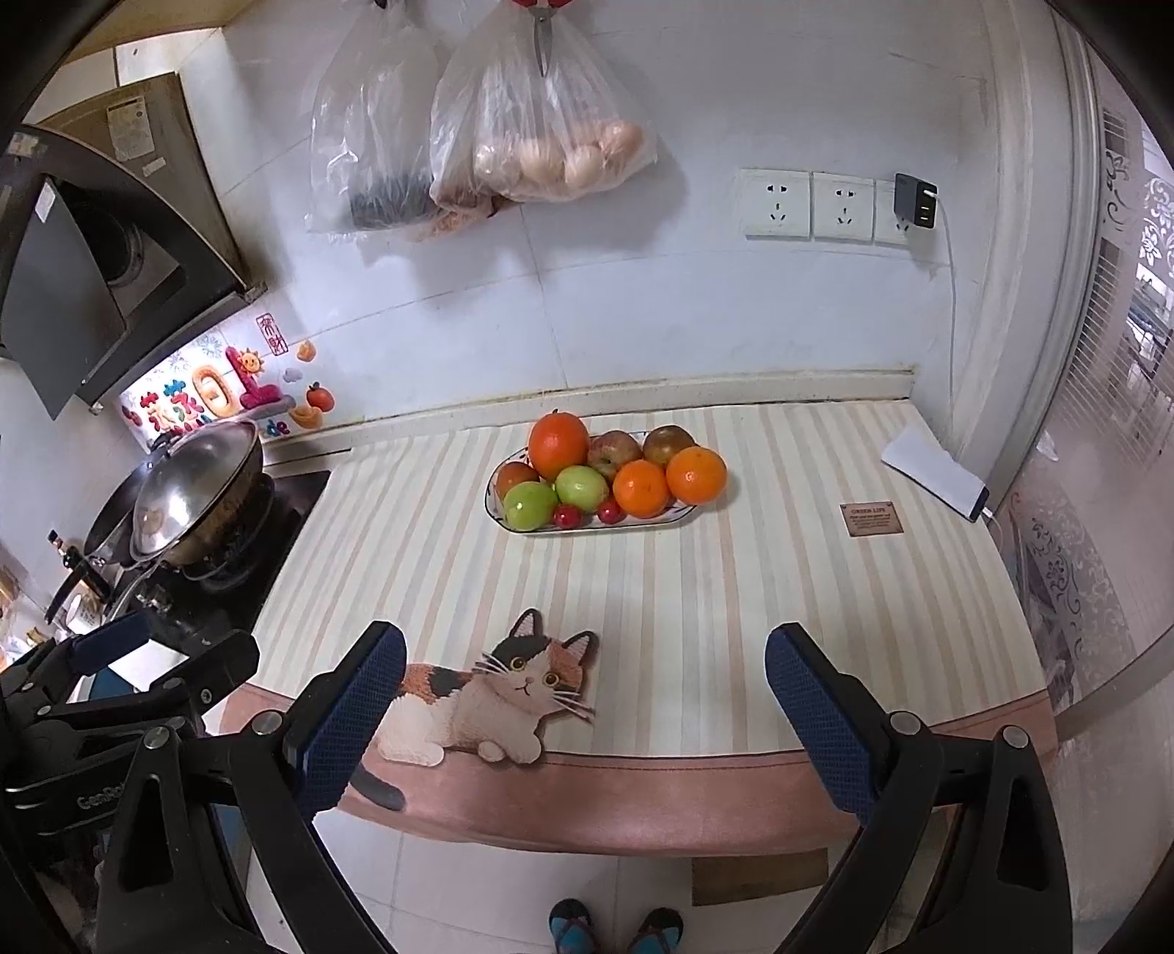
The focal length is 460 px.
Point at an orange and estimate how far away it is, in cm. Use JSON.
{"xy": [637, 488], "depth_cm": 48.7}
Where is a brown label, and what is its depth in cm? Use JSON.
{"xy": [878, 518], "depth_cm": 45.4}
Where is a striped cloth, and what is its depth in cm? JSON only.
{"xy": [915, 610], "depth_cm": 36.8}
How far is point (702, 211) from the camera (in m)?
0.451
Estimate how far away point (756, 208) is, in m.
0.434
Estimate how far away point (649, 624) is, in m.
0.435
